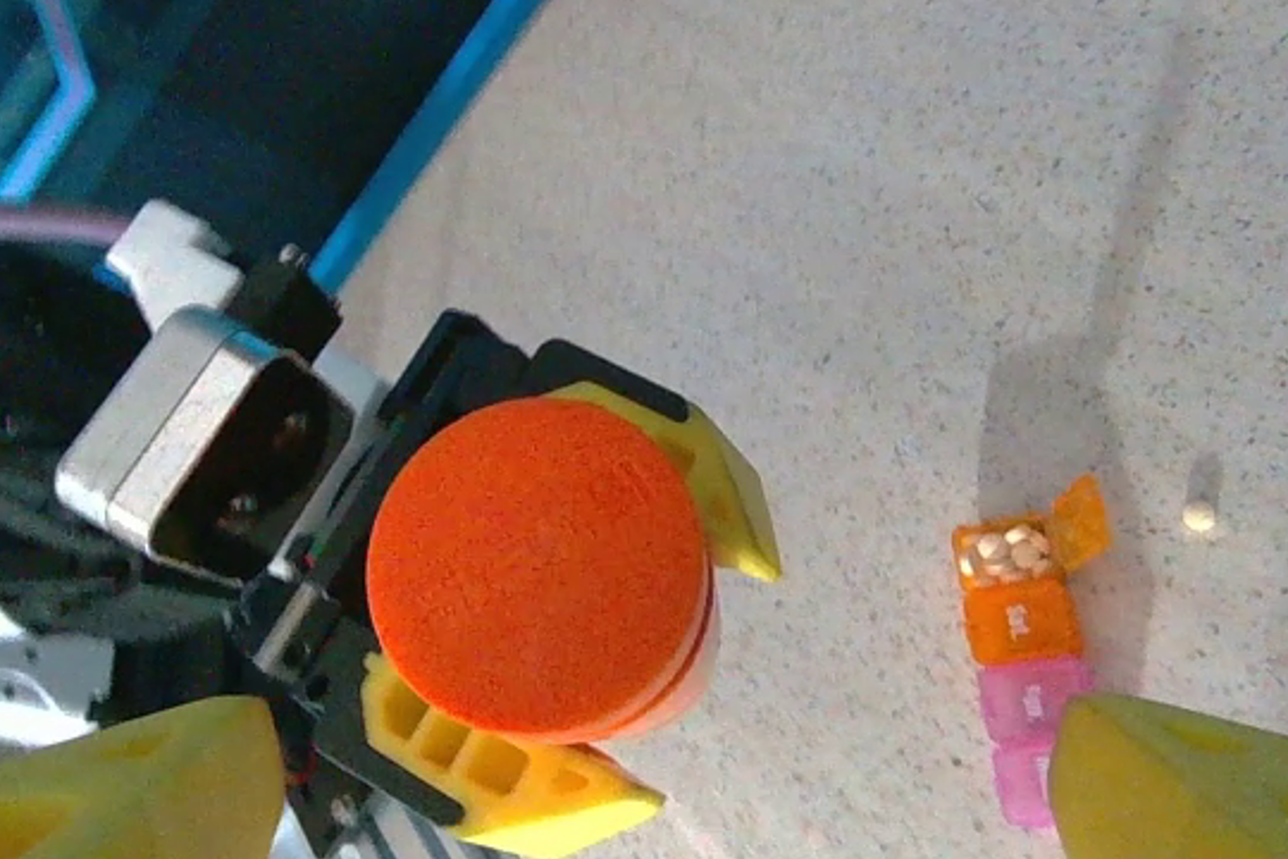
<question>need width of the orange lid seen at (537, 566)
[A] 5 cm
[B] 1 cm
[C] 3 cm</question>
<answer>A</answer>
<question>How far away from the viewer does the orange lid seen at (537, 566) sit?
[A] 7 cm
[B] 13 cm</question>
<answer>B</answer>
